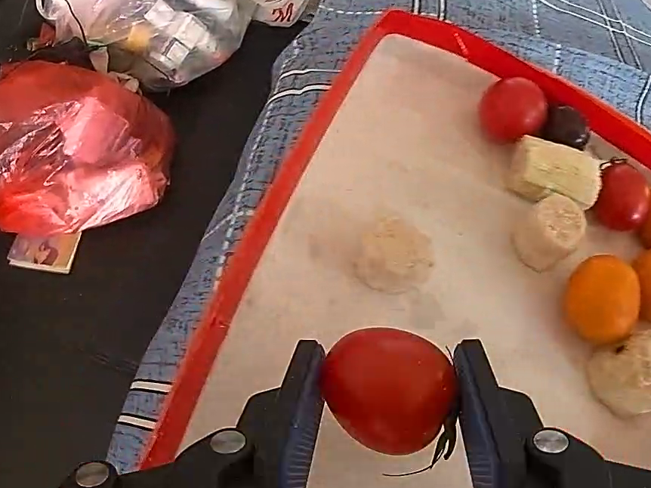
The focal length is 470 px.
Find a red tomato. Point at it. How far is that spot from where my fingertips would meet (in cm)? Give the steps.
Where the fingertips would meet: at (386, 354), depth ≈ 13.1 cm
Red tomato: at (387, 383), depth ≈ 10.3 cm
Ahead = object depth − fingertip depth = 10.3 − 13.1 = -2.8 cm
Right of the fingertips ≈ 0.0 cm
Down from the fingertips ≈ 0.0 cm
Distance = √(ahead² + right² + down²) = √((-2.8)² + 0.0² + 0.0²) = 2.8 cm
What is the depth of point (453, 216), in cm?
19.1
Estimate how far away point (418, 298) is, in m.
0.172
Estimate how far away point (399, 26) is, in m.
0.206
